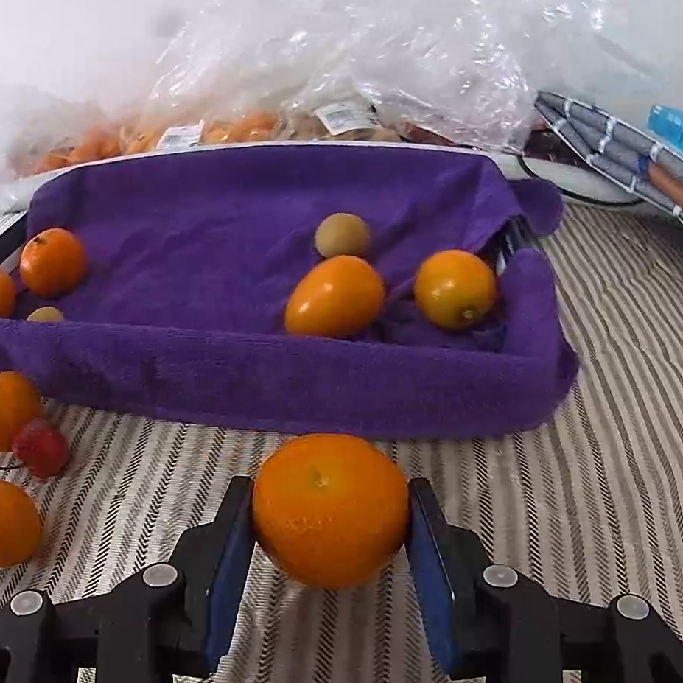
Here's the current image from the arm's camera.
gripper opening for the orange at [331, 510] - 1.5 inches.
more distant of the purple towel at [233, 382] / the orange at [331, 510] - The purple towel.
